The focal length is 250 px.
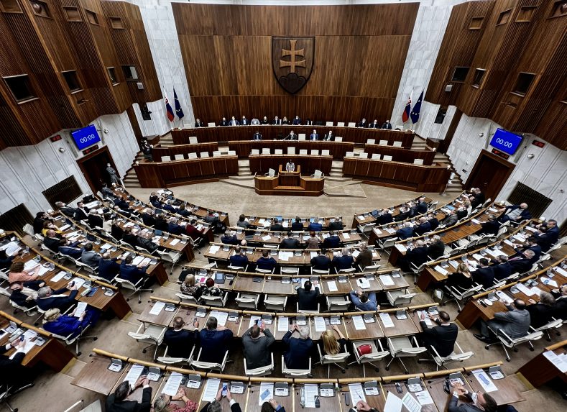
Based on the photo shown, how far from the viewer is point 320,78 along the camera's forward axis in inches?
690

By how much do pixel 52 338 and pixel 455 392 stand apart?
24.4 ft

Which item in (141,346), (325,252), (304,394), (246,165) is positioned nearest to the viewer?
(304,394)

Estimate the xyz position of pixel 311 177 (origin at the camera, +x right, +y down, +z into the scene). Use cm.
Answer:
(156, -160, 1375)

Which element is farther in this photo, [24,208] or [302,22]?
[302,22]

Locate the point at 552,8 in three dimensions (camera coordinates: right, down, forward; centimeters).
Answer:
(945, -695, 867)

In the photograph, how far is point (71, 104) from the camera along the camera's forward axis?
33.5ft

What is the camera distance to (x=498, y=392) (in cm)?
411

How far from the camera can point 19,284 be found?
585 cm

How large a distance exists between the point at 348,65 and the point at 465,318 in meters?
16.5

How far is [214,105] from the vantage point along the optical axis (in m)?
18.4

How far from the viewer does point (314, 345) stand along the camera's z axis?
5.23 m

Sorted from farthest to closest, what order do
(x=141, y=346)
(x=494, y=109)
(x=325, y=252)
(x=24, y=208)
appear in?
(x=494, y=109) > (x=24, y=208) > (x=325, y=252) > (x=141, y=346)

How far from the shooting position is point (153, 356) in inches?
222

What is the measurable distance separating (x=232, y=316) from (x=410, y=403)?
11.8 ft

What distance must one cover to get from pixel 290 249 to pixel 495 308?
5181 mm

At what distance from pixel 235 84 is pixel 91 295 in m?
16.2

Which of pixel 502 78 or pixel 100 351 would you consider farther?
pixel 502 78

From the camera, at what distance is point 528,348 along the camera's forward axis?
569 centimetres

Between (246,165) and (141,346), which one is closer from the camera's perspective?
(141,346)

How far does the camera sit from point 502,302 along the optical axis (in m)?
5.79

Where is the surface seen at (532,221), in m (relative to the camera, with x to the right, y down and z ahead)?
(8.78, 0.56, 8.71)

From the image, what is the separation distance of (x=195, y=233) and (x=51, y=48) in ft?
30.7
